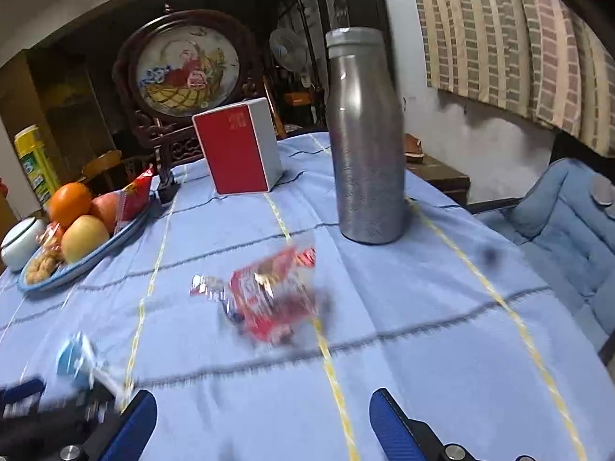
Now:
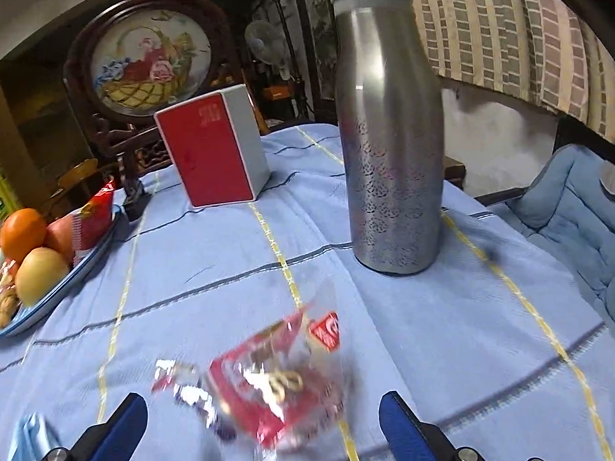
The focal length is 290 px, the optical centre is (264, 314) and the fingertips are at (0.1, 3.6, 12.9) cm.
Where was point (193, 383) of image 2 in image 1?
[220, 289]
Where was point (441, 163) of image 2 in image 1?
[401, 165]
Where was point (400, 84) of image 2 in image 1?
[370, 109]
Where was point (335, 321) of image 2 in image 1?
[313, 252]
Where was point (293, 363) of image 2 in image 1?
[286, 288]
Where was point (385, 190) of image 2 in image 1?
[359, 181]
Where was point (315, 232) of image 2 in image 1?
[313, 215]
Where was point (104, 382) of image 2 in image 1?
[143, 310]
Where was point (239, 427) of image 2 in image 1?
[245, 323]
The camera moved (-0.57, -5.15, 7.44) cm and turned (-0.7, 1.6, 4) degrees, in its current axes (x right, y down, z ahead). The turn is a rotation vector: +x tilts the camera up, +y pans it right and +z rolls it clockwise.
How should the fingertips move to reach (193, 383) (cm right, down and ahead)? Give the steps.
In image 1: (220, 289)
Lens distortion: small
Without the rotation = (220, 289) rotated by (0.7, -1.6, -4) degrees = (210, 289)
Disparity in y = 289 − 383 = -94 px
Pixels from centre = 289 − 314 = -25 px
Depth = (focal length × move down − pixels from centre × move ahead) ÷ disparity = (290 × (-5.15) − (-25) × 7.44) ÷ (-94) = (-1493.5 − (-186)) ÷ (-94) = -1307.5 ÷ (-94) = 13.9 cm
Right of the camera ≈ -3.5 cm
Down from the camera ≈ 3.4 cm
Offset = (right, down, depth) − fingertips = (-3.5, 3.4, 13.9) − (0.1, 3.6, 12.9) = (-3.6, -0.2, 1.0) cm
Would closing now pinch that exact spot? maybe
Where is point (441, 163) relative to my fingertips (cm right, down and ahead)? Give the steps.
In image 1: (401, 165)
Lens distortion: too large to triangulate
Depth by eye ≈ 14.3 cm
Right of the camera ≈ 11.4 cm
Down from the camera ≈ -9.8 cm
Offset = (right, down, depth) − fingertips = (11.4, -9.8, 14.3) − (0.1, 3.6, 12.9) = (11.3, -13.4, 1.4) cm
Would closing now pinch that exact spot? no
